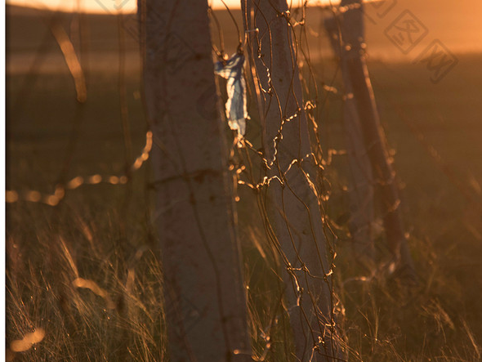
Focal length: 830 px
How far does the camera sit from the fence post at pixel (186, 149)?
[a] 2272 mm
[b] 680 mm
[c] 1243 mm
c
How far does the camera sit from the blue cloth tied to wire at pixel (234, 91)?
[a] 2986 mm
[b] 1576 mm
b
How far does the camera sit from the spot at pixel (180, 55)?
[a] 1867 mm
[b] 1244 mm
b
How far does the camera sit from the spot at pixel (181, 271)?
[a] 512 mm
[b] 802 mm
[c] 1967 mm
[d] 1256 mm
d
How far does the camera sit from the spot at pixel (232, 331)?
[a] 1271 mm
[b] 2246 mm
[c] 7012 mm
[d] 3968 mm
a
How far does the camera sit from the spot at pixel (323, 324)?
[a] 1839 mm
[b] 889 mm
a
